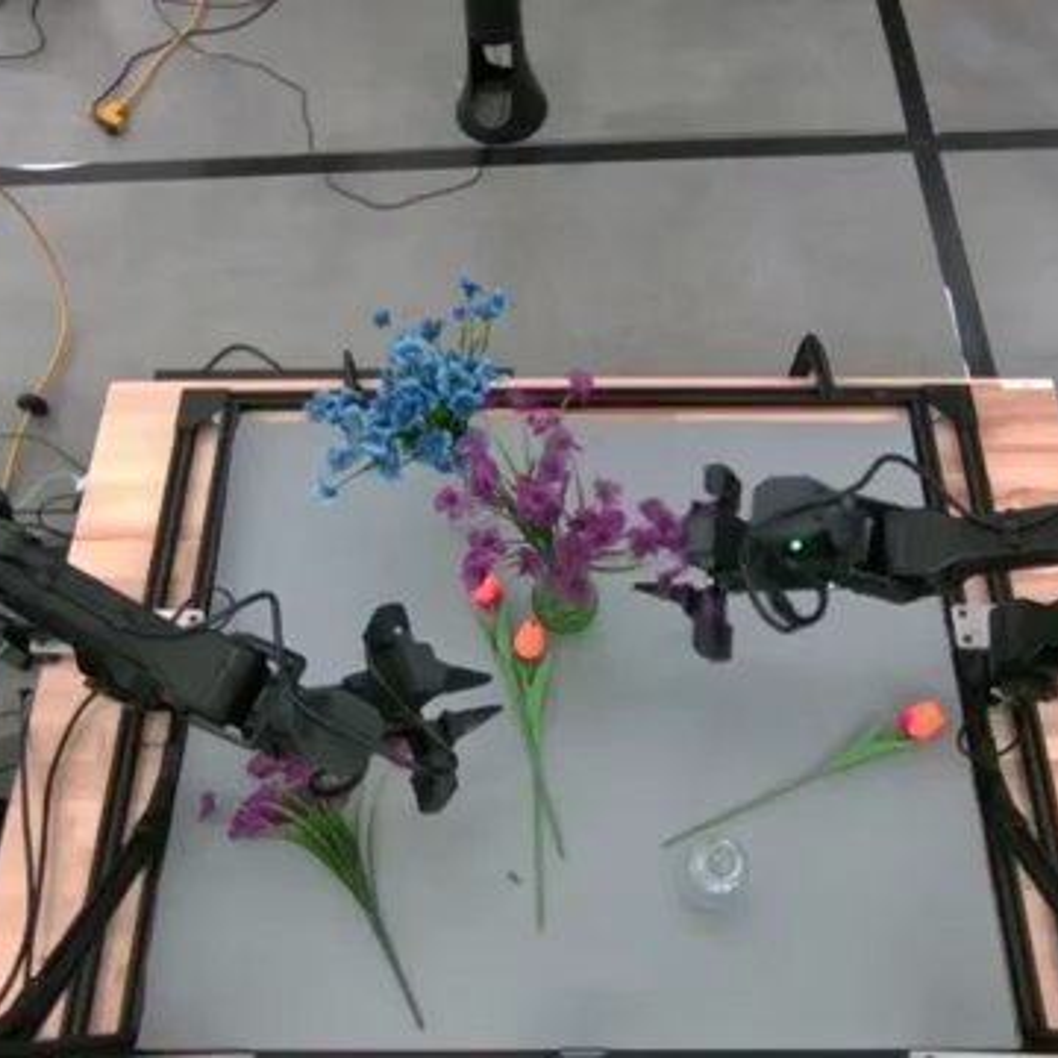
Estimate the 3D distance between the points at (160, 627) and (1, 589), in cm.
10.9
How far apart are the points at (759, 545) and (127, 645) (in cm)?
52.7
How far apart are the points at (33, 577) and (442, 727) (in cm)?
33.5
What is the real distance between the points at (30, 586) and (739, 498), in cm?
60.4
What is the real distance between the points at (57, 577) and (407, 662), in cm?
26.5
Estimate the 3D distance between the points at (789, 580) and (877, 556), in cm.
8.1
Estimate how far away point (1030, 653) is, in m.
0.881
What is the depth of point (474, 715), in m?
0.836
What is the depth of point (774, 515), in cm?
76.3
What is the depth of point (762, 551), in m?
0.838
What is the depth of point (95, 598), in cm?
69.4
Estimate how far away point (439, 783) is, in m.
0.763
